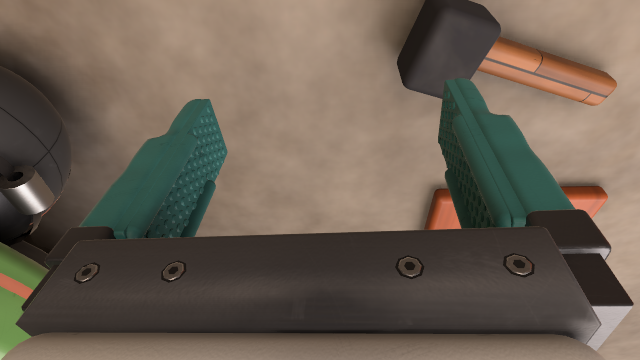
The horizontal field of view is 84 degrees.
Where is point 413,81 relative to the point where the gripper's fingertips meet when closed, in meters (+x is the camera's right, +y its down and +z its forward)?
(0.076, -0.057, 0.148)

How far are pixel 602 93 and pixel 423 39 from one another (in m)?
0.201

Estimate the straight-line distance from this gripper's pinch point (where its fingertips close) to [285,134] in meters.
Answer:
0.270

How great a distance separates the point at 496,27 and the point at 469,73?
38 millimetres

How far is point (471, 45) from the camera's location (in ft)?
0.906

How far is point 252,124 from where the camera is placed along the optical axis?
16.02 inches

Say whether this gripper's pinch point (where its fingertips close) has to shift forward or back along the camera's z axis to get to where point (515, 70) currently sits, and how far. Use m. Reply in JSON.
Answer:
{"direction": "forward", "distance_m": 0.174}

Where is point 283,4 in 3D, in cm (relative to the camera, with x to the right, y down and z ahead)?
(-3.2, -15.5, 31.3)

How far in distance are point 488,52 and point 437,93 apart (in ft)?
0.160

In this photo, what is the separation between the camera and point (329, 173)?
46.1 centimetres

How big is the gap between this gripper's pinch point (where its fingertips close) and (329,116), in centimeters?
25.0

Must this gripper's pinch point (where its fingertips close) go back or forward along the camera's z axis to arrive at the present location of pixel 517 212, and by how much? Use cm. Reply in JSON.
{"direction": "back", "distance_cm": 7.0}

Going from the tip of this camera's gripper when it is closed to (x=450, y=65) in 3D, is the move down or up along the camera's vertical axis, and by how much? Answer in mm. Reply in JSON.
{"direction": "up", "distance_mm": 67}

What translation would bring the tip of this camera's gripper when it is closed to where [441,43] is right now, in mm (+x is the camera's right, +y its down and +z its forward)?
(92, -80, 124)

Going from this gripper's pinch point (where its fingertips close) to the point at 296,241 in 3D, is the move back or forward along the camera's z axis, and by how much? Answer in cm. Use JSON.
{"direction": "back", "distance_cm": 8.3}

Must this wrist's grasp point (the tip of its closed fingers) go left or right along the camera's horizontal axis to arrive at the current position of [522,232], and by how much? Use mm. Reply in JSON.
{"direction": "right", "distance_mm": 34}

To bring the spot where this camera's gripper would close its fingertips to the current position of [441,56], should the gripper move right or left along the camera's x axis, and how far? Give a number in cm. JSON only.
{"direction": "right", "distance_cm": 9.4}

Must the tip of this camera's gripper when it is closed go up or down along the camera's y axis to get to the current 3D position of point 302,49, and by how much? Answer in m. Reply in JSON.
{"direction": "up", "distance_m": 0.100}

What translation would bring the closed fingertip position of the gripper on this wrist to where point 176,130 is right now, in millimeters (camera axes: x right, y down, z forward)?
(-55, 8, -23)

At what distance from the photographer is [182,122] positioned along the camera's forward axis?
133 millimetres
